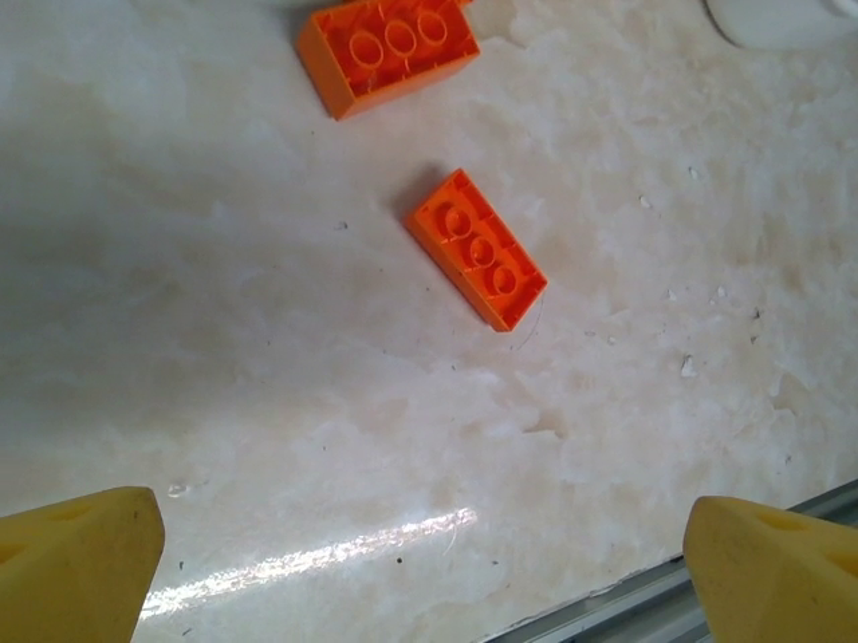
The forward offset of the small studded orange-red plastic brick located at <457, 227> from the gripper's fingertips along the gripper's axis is 14.3cm.
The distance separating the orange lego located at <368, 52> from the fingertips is 16.5cm.
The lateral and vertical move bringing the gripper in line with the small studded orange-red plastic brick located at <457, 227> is 1.4cm to the right and 1.3cm up.
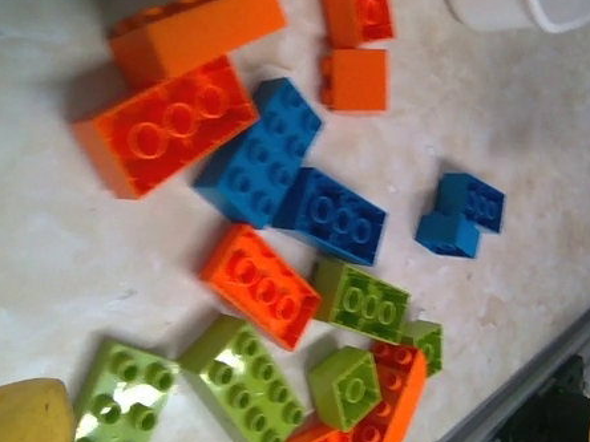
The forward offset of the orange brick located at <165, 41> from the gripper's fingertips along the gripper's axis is 11.9cm.
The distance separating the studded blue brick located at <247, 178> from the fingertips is 14.1cm.
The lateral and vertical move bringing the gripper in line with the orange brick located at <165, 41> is 5.8cm to the left and 4.8cm up.
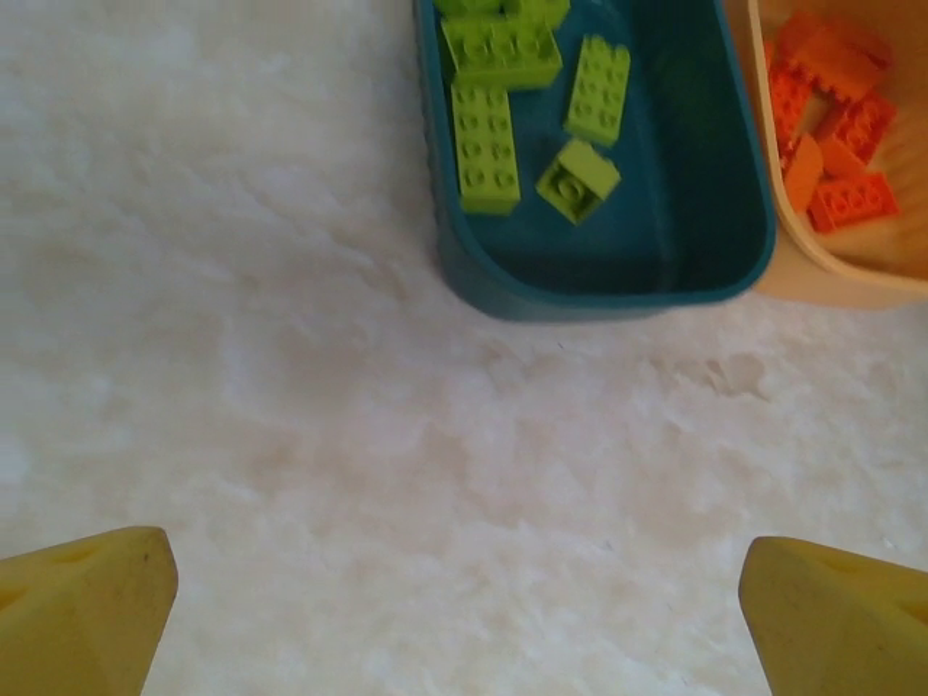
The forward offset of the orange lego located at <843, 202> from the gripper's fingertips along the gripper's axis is 29.1cm.
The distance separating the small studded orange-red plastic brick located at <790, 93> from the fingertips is 40.9cm.
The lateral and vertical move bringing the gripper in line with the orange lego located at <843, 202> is 24.0cm to the right and 0.2cm up.
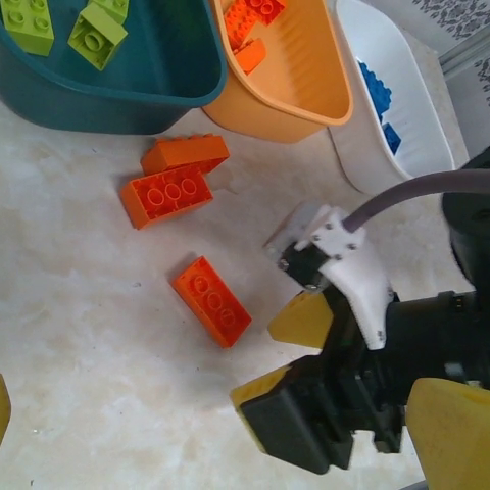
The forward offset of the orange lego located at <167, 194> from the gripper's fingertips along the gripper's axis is 20.9cm.
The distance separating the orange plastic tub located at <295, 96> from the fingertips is 41.9cm.
